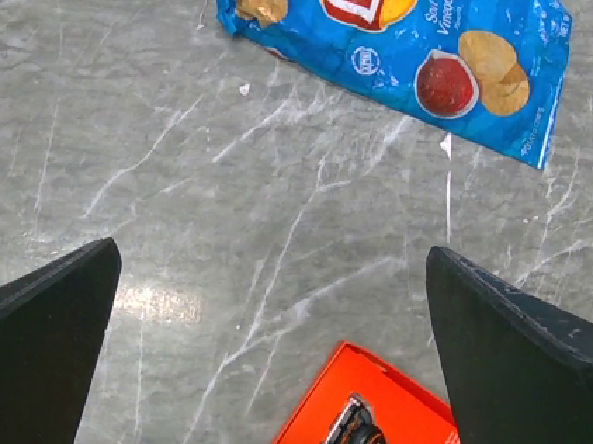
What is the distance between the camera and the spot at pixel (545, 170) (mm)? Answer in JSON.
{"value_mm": 476}
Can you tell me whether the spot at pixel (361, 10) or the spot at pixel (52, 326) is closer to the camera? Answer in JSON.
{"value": "spot at pixel (52, 326)"}
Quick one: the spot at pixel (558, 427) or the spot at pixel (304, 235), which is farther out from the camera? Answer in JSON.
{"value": "spot at pixel (304, 235)"}
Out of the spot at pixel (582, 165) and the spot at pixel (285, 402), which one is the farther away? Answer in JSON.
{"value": "spot at pixel (582, 165)"}
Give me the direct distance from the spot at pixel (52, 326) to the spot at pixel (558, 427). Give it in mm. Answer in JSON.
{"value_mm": 92}
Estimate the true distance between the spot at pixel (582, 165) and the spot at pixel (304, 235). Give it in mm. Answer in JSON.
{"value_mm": 263}
